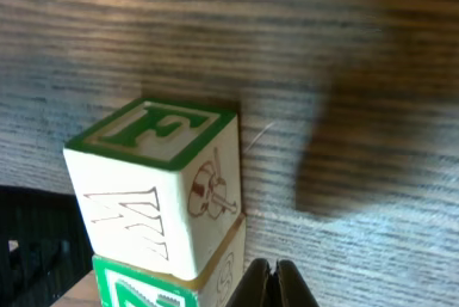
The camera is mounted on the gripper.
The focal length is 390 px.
Input: Can you estimate how wide the lettered block at (153,160) actually is? Tell me briefly.
Output: The span of the lettered block at (153,160) from edge to edge is 3.9cm.
Input: please estimate depth for the lettered block at (153,160)
Tell me briefly.
Output: The lettered block at (153,160) has a depth from the camera of 7.7cm.
